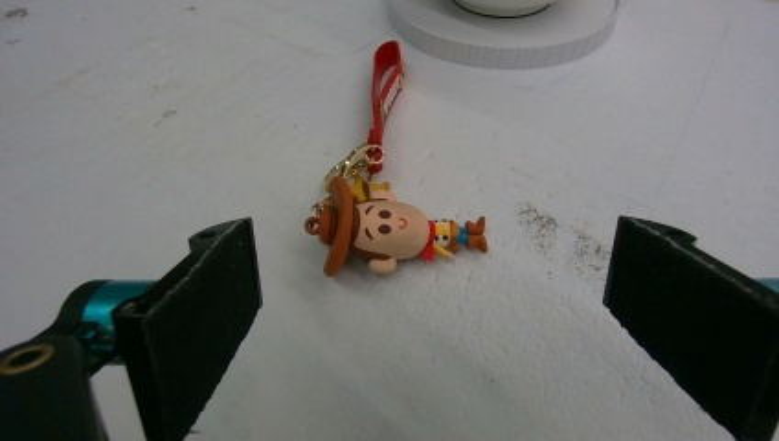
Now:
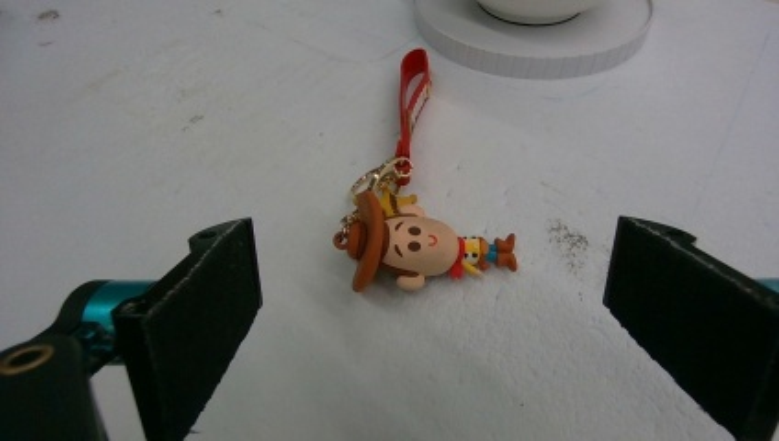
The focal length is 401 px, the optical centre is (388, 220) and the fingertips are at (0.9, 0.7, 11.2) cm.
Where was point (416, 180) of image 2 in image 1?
[388, 168]
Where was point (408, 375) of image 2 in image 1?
[381, 356]
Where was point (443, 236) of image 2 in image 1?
[414, 219]
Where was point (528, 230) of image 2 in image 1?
[498, 213]
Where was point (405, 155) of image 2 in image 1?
[376, 142]
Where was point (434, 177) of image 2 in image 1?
[407, 165]
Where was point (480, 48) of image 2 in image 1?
[452, 40]
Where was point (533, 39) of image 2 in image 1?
[505, 31]
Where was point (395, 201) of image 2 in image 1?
[368, 188]
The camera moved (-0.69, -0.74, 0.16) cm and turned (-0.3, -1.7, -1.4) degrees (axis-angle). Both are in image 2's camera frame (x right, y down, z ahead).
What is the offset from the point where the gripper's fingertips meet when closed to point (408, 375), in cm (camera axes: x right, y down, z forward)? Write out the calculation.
Same point in image 1: (381, 356)
Lens distortion: small
Without the rotation = (381, 356) rotated by (0.3, 1.7, 1.4) degrees = (390, 354)
Parallax in y = 354 − 375 = -21 px
Pixels from centre = 354 − 220 = 134 px
Depth = (focal length × move down − pixels from centre × move ahead) / parallax = (401 × (-0.74) − 134 × 0.16) / (-21) = (-296.74 − 21.44) / (-21) = -318.18 / (-21) = 15.2 cm
Right of the camera = (x − centre x) × depth / focal length = (408 − 388) × 15.2 / 401 = 0.8 cm
Down from the camera = (y − centre y) × depth / focal length = (375 − 220) × 15.2 / 401 = 5.9 cm
From the fingertips = (right, down, depth) − fingertips = (0.8, 5.9, 15.2) − (0.9, 0.7, 11.2) = (-0.1, 5.2, 4.0) cm
Between the fingers? no
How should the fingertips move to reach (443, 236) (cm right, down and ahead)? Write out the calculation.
Same point in image 1: (414, 219)
Lens distortion: small
Without the rotation = (414, 219) rotated by (0.3, 1.7, 1.4) degrees = (426, 218)
Parallax in y = 218 − 236 = -18 px
Pixels from centre = 218 − 220 = -2 px
Depth = (focal length × move down − pixels from centre × move ahead) / parallax = (401 × (-0.74) − (-2) × 0.16) / (-18) = (-296.74 − (-0.32)) / (-18) = -296.42 / (-18) = 16.5 cm
Right of the camera = (x − centre x) × depth / focal length = (443 − 388) × 16.5 / 401 = 2.3 cm
Down from the camera = (y − centre y) × depth / focal length = (236 − 220) × 16.5 / 401 = 0.7 cm
From the fingertips = (right, down, depth) − fingertips = (2.3, 0.7, 16.5) − (0.9, 0.7, 11.2) = (1.4, 0.0, 5.3) cm
Between the fingers? no
